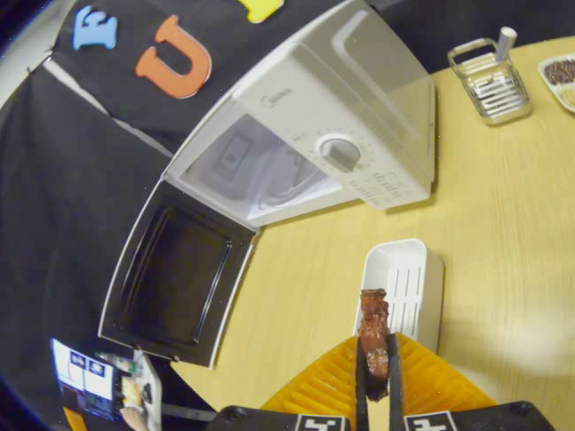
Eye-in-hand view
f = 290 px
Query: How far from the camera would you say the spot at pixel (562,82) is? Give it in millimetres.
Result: 203 mm
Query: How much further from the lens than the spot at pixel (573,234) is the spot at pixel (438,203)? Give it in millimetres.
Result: 147 mm
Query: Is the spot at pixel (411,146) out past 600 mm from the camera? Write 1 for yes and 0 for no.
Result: 0
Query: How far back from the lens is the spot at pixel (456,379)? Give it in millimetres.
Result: 73 mm
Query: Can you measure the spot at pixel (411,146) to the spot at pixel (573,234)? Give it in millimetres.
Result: 199 mm
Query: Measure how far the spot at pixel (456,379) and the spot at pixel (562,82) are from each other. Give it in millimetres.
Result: 429 mm
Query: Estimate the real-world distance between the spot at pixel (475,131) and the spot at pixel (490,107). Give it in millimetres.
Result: 47 mm
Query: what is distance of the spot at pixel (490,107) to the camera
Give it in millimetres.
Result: 269 mm
